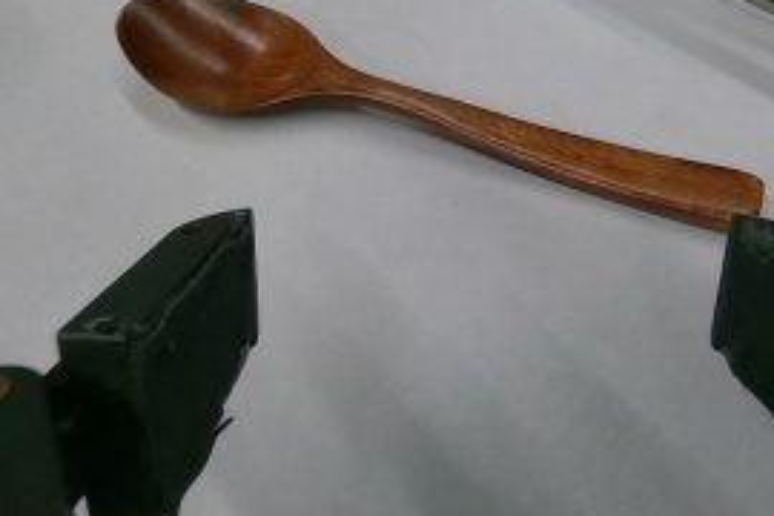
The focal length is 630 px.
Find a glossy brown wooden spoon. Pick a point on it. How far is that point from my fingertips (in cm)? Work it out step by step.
Where the fingertips would meet: pixel (472, 234), depth ≈ 11.2 cm
Glossy brown wooden spoon: pixel (219, 50), depth ≈ 17.7 cm
Forward = object depth − fingertip depth = 17.7 − 11.2 = 6.5 cm
Right of the fingertips ≈ -6.7 cm
Down from the fingertips ≈ -4.9 cm
Straight-line distance = √(forward² + right² + down²) = √(6.5² + (-6.7)² + (-4.9)²) = 10.5 cm
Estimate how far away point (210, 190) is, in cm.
16.8
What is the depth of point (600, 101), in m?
0.172
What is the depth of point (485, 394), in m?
0.128
